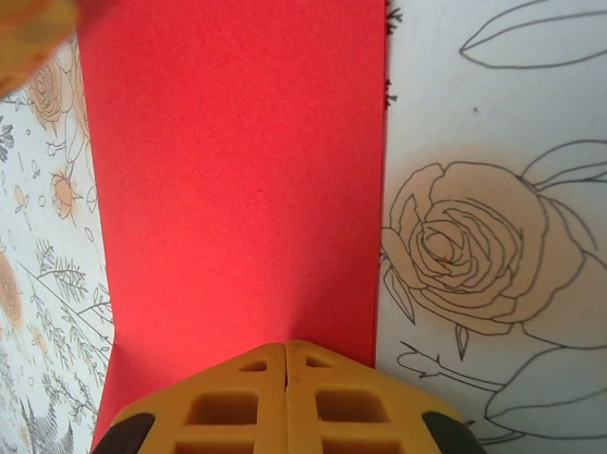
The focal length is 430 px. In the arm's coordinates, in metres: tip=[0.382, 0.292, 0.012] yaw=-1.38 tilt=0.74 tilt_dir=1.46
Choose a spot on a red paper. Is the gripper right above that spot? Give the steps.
Red paper: pixel (229, 145)
Where the gripper would land: (291, 362)
Gap right in the picture ≈ -0.015 m
Gap up in the picture ≈ 0.047 m
Picture right, in the arm's axes = (cos(yaw), sin(yaw)) = (cos(-1.38), sin(-1.38)) = (0.190, -0.982)
Picture up, in the arm's axes = (-sin(yaw), cos(yaw)) = (0.982, 0.190)
Move = gap right × picture right + gap up × picture up = -0.015 × (0.190, -0.982) + 0.047 × (0.982, 0.190) = (0.043, 0.024) m
Goal = tip + move = (0.382, 0.292) + (0.043, 0.024) = (0.425, 0.316) m
Distance to move = √(0.043² + 0.024²) = 0.049 m
Lined up (within 0.02 m)? 0.049 ≥ 0.02, so no
